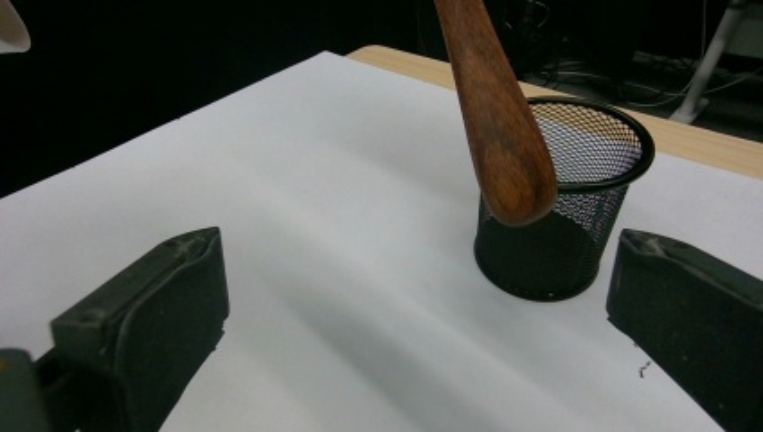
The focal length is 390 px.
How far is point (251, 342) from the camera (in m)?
0.252
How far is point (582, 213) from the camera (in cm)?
19.4
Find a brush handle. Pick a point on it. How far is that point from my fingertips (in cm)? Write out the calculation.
Where the fingertips would meet: at (411, 238), depth: about 11.2 cm
Brush handle: at (511, 161), depth: about 14.2 cm
Forward = object depth - fingertip depth = 14.2 - 11.2 = 3.0 cm
Right of the fingertips: about 3.9 cm
Down from the fingertips: about -2.6 cm
Distance = sqrt(forward^2 + right^2 + down^2) = sqrt(3.0^2 + 3.9^2 + (-2.6)^2) = 5.6 cm
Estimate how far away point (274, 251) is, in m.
0.308
